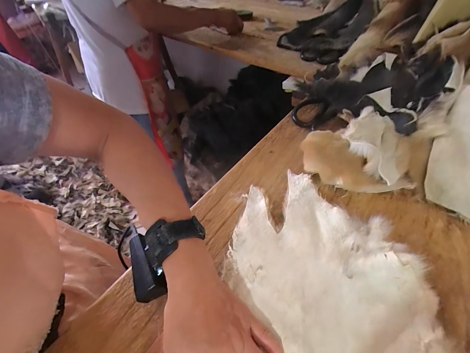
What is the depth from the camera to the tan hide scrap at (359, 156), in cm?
34.6
